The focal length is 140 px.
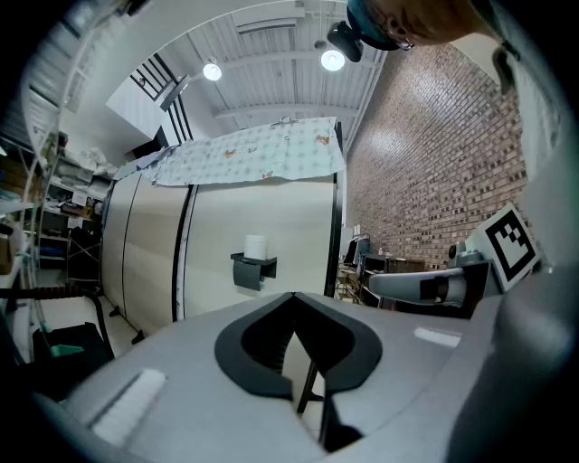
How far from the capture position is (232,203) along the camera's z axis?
0.710 m

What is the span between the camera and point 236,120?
13.893ft

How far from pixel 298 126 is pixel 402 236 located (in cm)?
237.0

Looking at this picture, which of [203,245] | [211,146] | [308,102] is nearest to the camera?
[203,245]

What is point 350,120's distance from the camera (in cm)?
406.7

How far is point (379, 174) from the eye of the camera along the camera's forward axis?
2.774 meters

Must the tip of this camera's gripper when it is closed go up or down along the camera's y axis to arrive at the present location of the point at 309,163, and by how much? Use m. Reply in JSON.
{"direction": "up", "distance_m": 0.361}

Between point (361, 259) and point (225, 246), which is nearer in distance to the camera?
point (225, 246)

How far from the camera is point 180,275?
758 mm

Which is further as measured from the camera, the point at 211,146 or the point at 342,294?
the point at 342,294

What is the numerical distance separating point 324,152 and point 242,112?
5517 millimetres

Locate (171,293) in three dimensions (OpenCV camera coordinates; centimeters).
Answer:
(-78.9, 43.2, 68.8)

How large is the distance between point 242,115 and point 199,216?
5.376m

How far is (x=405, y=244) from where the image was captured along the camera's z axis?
182.8cm

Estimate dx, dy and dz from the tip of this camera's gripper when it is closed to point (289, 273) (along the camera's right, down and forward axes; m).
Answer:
(-0.007, 0.139, 0.459)

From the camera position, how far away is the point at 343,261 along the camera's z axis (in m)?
3.391

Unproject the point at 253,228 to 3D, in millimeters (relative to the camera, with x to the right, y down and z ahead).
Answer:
(-175, -3, 648)

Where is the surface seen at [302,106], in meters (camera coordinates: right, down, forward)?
(0.439, -4.208, 3.719)

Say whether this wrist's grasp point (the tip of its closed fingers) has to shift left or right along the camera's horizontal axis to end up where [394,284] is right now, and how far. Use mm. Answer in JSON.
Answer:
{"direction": "right", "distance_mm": 94}

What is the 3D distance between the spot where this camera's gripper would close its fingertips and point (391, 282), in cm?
9.2

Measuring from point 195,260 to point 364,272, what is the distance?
2.588 metres

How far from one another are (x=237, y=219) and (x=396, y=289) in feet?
2.295

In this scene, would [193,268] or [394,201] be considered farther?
[394,201]

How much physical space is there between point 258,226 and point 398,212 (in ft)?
8.490

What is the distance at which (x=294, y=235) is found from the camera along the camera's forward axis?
1.923 feet

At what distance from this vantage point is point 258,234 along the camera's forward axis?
2.087 ft

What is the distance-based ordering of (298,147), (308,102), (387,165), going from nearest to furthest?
(298,147)
(387,165)
(308,102)
